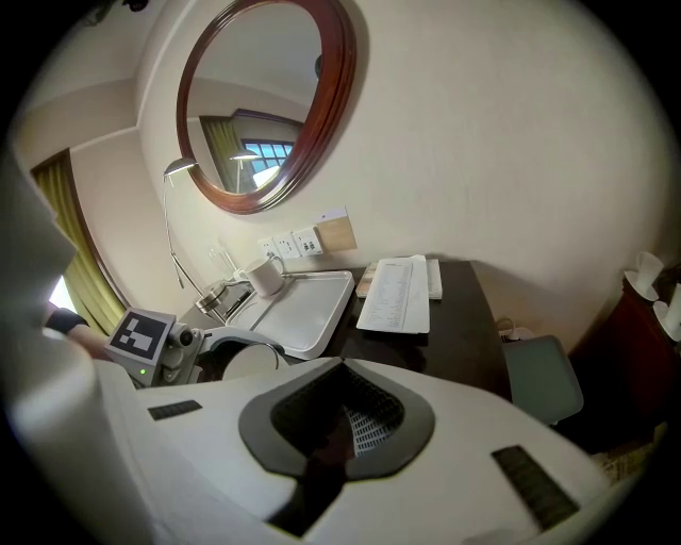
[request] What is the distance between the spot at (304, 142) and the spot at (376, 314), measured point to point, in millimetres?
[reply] My estimate is 402 mm.
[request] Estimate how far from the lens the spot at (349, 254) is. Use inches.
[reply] Estimated at 18.3 in.
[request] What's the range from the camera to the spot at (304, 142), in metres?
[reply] 0.298 m or so.
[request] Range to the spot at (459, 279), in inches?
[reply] 11.5 in or so.
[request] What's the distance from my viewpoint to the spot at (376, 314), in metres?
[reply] 0.272 m from the camera.
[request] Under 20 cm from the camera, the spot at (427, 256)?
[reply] No.
